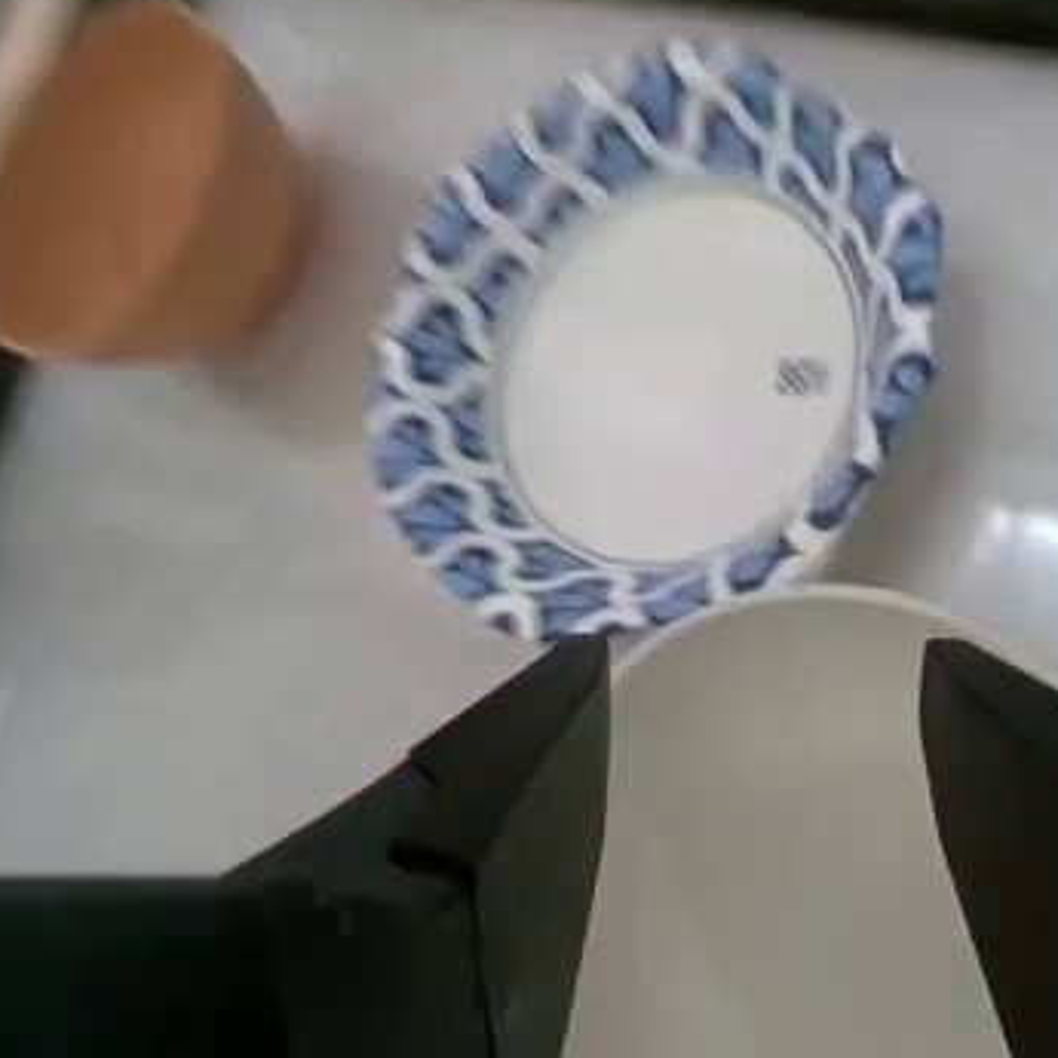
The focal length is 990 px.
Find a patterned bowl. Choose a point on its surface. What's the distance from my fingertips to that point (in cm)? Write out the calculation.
Where the fingertips would meet: at (759, 678), depth: about 10.9 cm
Patterned bowl: at (660, 366), depth: about 34.0 cm
Forward = object depth - fingertip depth = 34.0 - 10.9 = 23.1 cm
Right of the fingertips: about -1.2 cm
Down from the fingertips: about -6.8 cm
Total distance = sqrt(forward^2 + right^2 + down^2) = sqrt(23.1^2 + (-1.2)^2 + (-6.8)^2) = 24.1 cm
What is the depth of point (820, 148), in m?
0.30
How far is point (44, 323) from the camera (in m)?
0.43
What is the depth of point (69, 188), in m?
0.45
